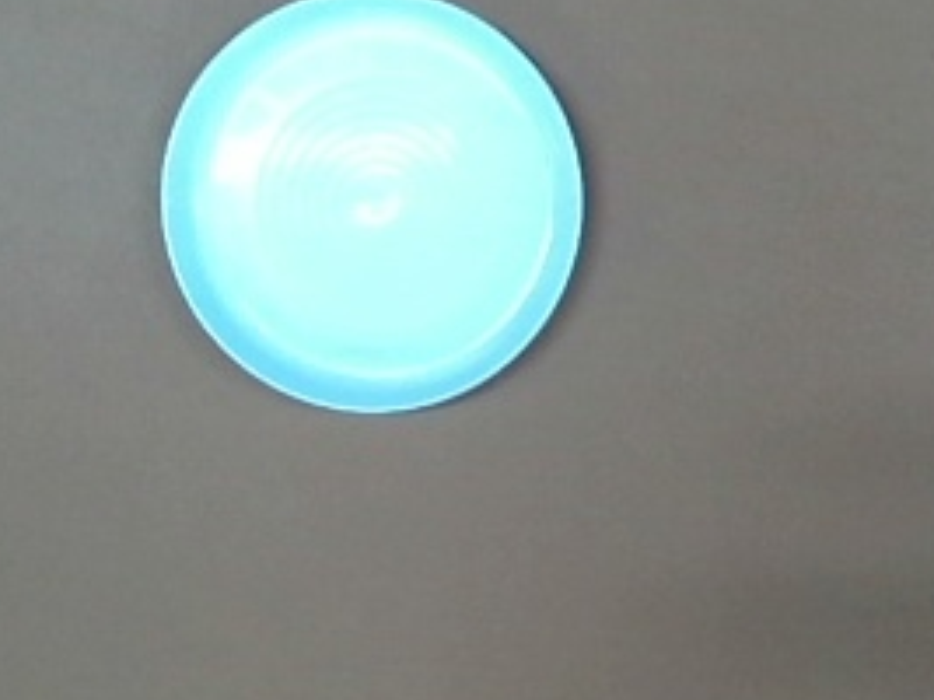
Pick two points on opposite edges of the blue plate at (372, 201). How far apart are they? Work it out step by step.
Actual size: about 18.5 cm
Opposite edges: (162, 201), (582, 201)
Apparent size = 582 - 162 = 420 px
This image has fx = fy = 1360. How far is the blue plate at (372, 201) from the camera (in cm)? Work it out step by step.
Depth = focal length * actual size / apparent size = 1360 * 18.5 / 420 = 59.9 cm
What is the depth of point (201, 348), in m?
0.618
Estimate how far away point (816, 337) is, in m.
0.619
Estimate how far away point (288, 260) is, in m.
0.608
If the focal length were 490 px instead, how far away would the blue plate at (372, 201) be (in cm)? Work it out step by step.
Depth = focal length * actual size / apparent size = 490 * 18.5 / 420 = 21.6 cm
